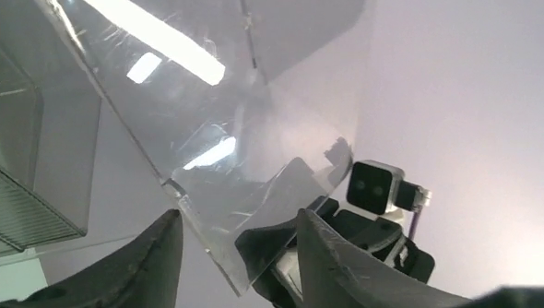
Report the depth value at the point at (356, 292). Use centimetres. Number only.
7.4
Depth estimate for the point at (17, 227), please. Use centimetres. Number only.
26.1
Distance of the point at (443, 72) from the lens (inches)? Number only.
21.5
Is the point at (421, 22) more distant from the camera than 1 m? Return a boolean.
false
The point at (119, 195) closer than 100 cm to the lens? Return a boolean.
true
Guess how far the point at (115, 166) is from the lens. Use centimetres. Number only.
53.1
